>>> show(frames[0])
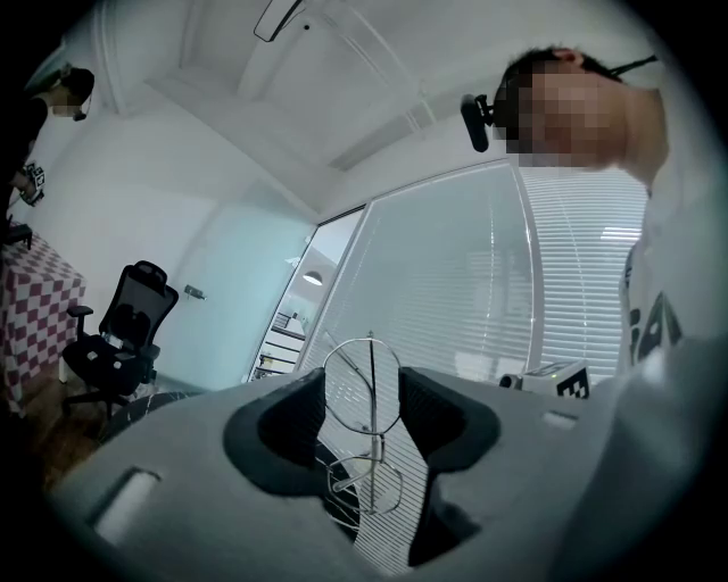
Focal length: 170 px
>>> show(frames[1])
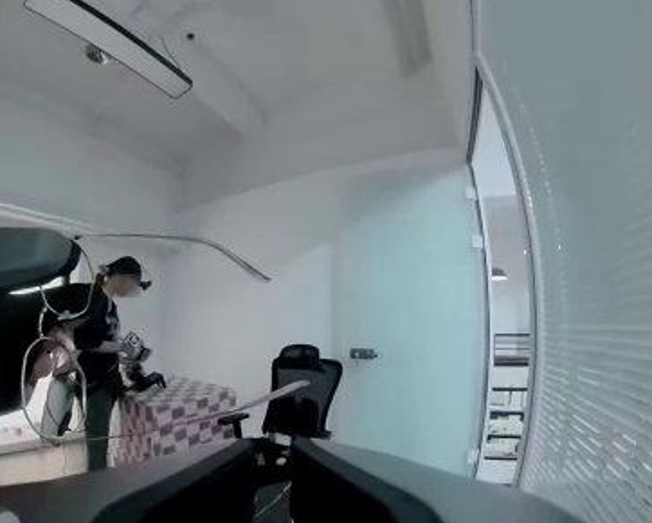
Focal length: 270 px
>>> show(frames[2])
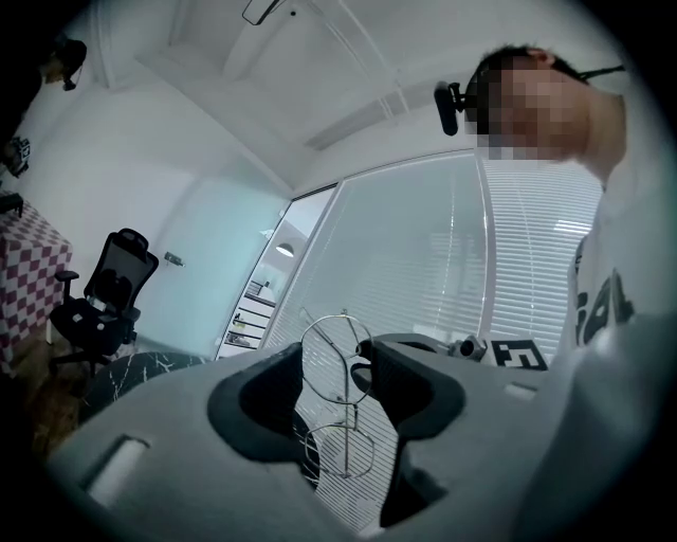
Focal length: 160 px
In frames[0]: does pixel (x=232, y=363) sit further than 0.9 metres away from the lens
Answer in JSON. {"answer": true}
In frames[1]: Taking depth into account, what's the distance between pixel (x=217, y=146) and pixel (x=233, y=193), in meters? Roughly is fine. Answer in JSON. {"answer_m": 0.9}
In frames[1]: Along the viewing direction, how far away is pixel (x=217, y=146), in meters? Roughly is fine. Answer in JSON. {"answer_m": 3.3}
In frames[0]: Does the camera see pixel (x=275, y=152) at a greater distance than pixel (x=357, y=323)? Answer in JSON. {"answer": true}
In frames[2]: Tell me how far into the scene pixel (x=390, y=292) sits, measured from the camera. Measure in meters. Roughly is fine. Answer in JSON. {"answer_m": 0.7}
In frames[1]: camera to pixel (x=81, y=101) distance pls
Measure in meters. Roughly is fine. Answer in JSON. {"answer_m": 2.2}
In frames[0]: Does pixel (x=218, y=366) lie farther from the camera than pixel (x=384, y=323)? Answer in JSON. {"answer": true}
